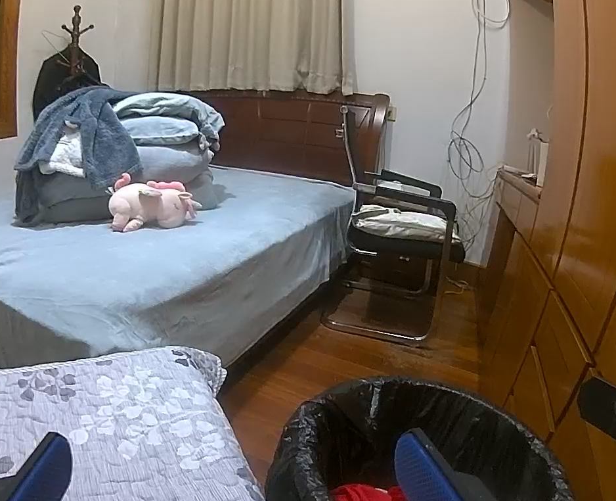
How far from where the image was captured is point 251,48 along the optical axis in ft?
8.034

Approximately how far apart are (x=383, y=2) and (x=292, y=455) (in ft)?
8.603

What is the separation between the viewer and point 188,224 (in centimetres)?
133.5

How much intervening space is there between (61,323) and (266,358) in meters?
0.856

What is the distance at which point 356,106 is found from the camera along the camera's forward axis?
7.776ft

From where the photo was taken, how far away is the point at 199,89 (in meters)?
2.658

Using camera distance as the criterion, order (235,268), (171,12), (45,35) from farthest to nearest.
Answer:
(171,12) > (45,35) > (235,268)

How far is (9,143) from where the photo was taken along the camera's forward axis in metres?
2.177

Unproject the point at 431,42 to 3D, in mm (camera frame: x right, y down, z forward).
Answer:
(802, -1295, 2177)

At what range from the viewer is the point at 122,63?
274.1 centimetres

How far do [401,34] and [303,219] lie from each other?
1516 millimetres

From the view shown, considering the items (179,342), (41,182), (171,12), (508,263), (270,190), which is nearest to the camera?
(179,342)

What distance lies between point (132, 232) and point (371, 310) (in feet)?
3.849

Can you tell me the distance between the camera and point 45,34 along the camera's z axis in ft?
7.080

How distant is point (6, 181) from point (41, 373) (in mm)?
2509

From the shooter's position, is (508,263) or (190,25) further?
(190,25)

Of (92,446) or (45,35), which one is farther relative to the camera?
(45,35)

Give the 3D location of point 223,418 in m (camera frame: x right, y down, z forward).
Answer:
(-0.101, 0.206, 0.456)

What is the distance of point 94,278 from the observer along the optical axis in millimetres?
833

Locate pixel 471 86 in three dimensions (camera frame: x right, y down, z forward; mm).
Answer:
(1014, -1011, 2164)

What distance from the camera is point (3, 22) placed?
1878mm

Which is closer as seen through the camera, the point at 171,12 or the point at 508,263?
the point at 508,263

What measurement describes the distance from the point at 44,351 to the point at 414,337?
1388mm
